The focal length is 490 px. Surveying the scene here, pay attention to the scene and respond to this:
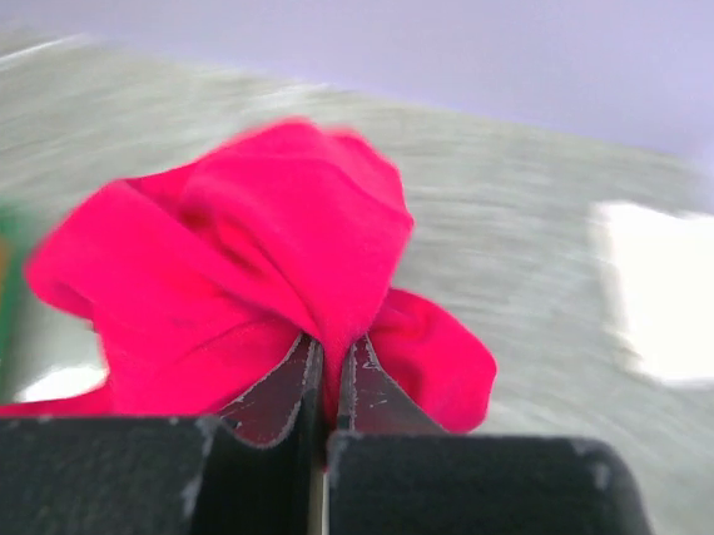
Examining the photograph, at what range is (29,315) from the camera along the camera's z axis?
441 mm

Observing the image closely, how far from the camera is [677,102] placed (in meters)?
0.697

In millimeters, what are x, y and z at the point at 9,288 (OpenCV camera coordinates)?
(-317, 19, 444)

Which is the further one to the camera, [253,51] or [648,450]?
[648,450]

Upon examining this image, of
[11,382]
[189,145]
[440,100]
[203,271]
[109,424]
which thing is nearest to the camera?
[109,424]

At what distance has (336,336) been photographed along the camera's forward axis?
12.8 centimetres

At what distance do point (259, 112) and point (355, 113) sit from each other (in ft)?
0.401

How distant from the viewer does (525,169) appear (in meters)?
0.696

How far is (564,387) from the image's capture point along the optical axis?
23.57 inches

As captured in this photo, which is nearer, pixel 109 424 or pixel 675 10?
pixel 109 424

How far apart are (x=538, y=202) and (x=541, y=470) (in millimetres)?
703

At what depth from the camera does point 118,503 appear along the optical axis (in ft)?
0.099

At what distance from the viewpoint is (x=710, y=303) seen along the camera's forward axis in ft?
2.300

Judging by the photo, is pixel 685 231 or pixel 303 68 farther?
pixel 685 231

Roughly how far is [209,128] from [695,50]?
0.600 m

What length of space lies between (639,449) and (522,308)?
0.752 ft

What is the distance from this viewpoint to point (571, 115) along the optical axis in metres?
0.714

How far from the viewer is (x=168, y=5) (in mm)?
505

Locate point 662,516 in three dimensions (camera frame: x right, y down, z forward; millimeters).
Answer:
(373, 305, 584)

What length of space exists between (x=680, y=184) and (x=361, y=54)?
1.912 ft

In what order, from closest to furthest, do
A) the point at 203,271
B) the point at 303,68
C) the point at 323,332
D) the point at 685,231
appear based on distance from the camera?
the point at 323,332 → the point at 203,271 → the point at 303,68 → the point at 685,231

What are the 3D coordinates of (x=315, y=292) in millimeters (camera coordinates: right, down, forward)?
(-12, 7, 141)

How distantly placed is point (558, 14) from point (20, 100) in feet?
1.898
